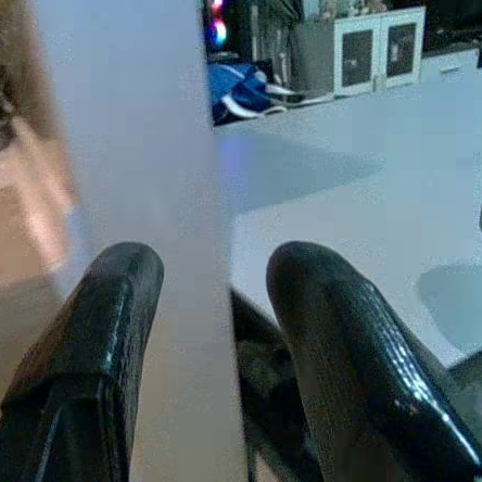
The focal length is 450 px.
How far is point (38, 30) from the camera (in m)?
0.219
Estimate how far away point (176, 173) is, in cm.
27.3
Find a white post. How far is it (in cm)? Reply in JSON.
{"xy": [121, 45], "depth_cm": 23.3}
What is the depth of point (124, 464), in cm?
6.5
